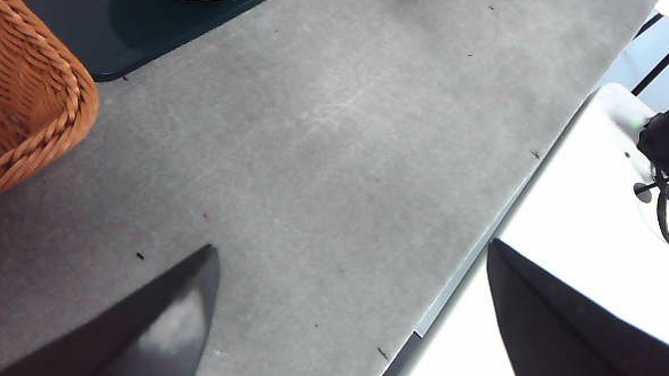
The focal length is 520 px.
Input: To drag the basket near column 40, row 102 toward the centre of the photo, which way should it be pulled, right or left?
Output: right
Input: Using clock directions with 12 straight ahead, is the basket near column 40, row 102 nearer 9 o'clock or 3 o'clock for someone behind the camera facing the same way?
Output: 9 o'clock
